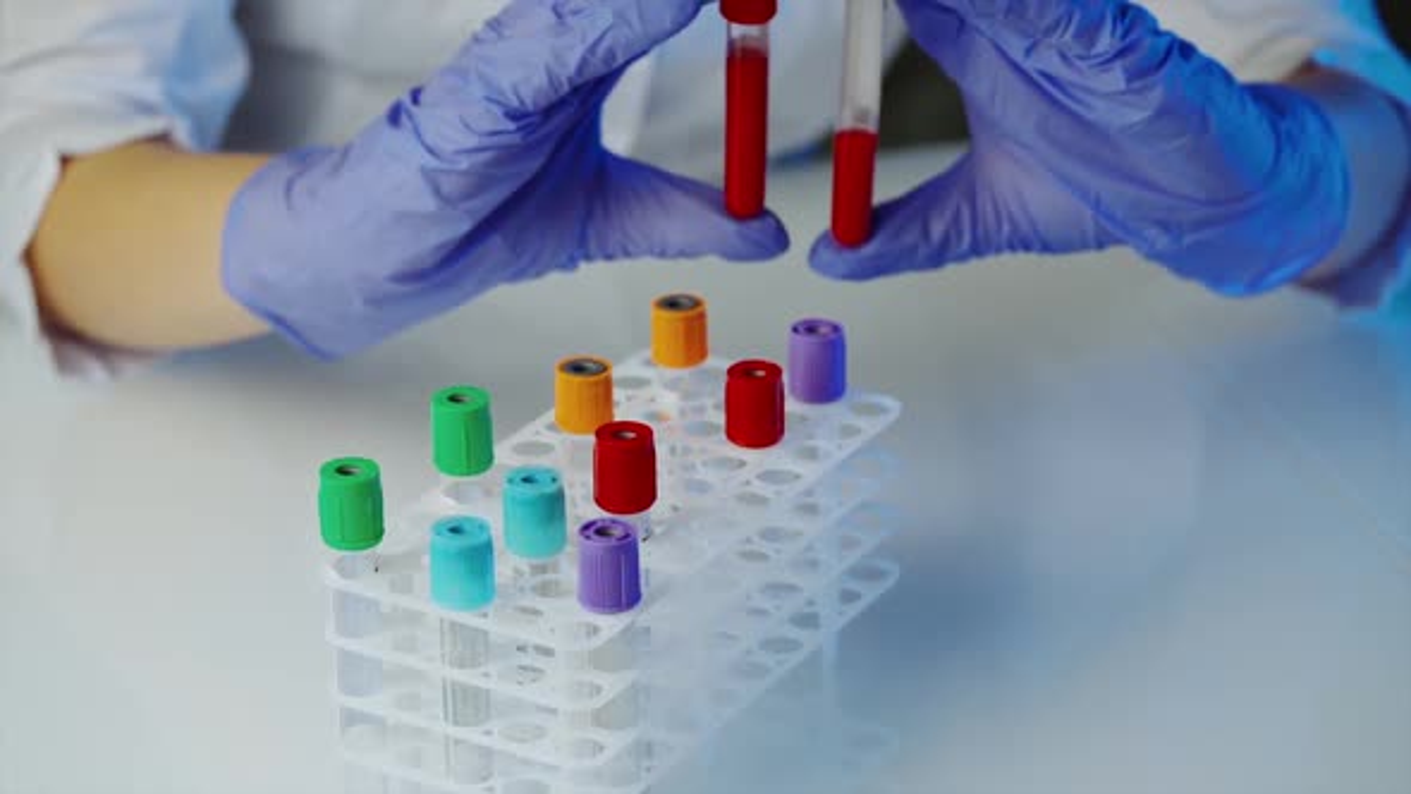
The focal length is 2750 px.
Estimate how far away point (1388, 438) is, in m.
0.988
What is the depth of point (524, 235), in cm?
94.5
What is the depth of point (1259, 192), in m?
0.928
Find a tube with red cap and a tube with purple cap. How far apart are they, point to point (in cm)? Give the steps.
Tube with red cap: pixel (625, 472), depth: about 75.6 cm
Tube with purple cap: pixel (613, 599), depth: about 72.3 cm
Offset across the image: about 3.2 cm
Depth offset = 75.6 - 72.3 = 3.3 cm
Total distance = sqrt(offset across the image^2 + depth offset^2) = sqrt(3.2^2 + 3.3^2) = 4.6 cm
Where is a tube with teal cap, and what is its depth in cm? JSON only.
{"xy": [462, 639], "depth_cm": 73.5}
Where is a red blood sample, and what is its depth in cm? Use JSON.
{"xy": [747, 130], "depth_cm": 88.2}
